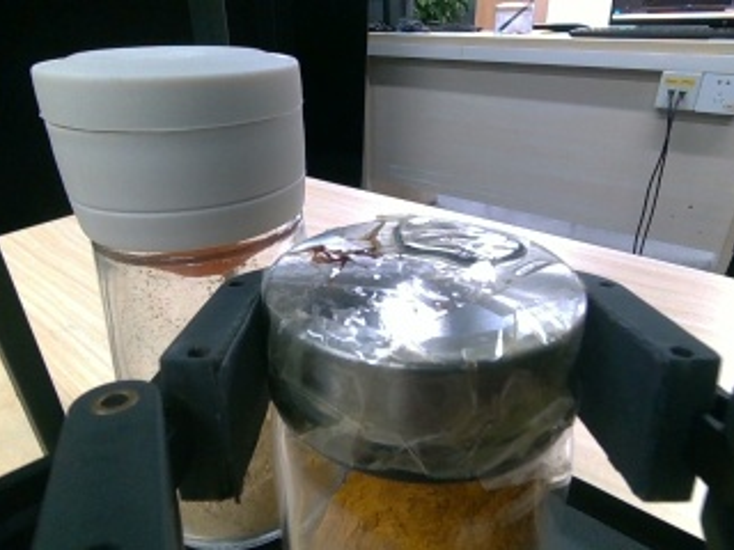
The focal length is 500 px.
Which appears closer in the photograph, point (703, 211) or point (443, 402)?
point (443, 402)

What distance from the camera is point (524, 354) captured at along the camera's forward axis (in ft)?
0.23

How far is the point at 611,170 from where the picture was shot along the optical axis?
1.36 m

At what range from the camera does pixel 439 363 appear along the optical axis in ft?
0.22

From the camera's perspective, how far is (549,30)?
1521 mm

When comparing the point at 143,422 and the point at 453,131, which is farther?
the point at 453,131

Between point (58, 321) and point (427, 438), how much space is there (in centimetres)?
33.1

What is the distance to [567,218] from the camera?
1487 millimetres

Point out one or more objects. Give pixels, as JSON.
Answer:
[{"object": "white lid", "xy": [175, 147]}]

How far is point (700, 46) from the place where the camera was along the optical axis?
1.14m

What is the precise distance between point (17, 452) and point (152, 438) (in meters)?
0.23

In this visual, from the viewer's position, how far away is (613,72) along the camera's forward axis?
1.27 metres

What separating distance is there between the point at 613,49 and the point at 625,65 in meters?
0.05

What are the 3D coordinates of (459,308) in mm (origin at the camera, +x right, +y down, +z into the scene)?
(15, 5, 79)

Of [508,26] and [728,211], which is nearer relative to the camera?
[728,211]

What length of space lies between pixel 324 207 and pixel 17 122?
73.2cm

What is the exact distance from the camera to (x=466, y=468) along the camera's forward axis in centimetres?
7.3

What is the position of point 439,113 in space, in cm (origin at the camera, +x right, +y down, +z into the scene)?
(23.5, -52.5, 162.7)
